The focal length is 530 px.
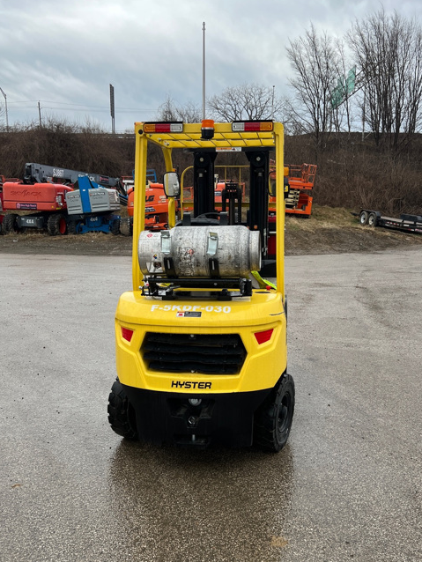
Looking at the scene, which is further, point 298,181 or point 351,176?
point 351,176

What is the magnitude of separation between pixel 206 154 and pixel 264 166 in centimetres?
62

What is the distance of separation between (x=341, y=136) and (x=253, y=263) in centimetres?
4363

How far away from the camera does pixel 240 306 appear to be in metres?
3.77

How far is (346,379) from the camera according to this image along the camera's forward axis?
235 inches

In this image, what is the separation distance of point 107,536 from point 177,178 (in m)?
2.88

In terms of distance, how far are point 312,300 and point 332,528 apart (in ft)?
25.6

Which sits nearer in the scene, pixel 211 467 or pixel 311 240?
pixel 211 467

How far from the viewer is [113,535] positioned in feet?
10.2

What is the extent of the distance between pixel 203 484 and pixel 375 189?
3261 cm

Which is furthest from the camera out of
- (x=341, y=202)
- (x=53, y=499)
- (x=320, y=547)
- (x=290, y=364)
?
(x=341, y=202)

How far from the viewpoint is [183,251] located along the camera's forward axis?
374 centimetres

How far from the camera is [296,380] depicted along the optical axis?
586 centimetres

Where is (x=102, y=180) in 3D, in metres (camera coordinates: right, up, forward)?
(-6.36, 5.90, 31.26)

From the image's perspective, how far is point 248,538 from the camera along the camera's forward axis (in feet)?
10.1

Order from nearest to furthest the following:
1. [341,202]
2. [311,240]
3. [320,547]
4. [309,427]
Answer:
[320,547], [309,427], [311,240], [341,202]

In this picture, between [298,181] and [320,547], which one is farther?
[298,181]

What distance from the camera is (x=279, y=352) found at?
3851mm

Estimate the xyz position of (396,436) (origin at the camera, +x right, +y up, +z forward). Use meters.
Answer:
(1.58, -1.32, 4.44)

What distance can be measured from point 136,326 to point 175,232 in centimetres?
73

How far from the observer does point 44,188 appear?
22.0 meters

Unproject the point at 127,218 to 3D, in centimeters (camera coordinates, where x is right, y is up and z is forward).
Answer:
(-354, 262, 2245)

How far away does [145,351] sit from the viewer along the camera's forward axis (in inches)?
149
